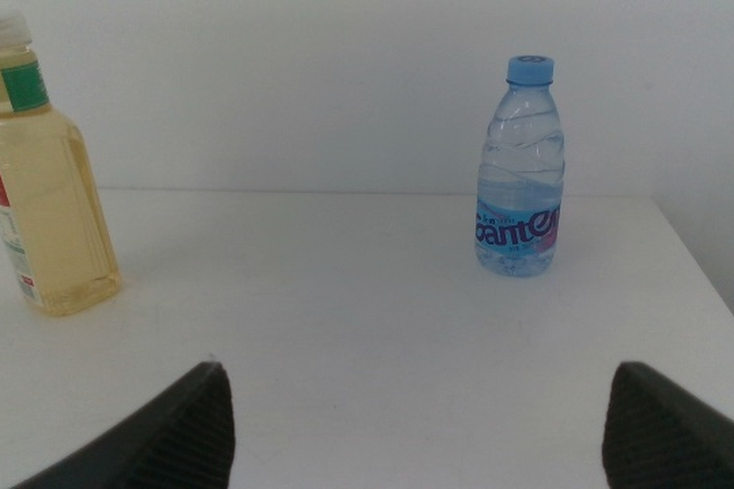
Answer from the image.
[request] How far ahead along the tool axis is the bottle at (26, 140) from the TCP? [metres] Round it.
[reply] 0.29
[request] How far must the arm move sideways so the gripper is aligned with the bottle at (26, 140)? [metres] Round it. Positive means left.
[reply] +0.24
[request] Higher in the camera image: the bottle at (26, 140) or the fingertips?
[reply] the bottle at (26, 140)
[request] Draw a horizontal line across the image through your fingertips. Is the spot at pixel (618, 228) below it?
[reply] no
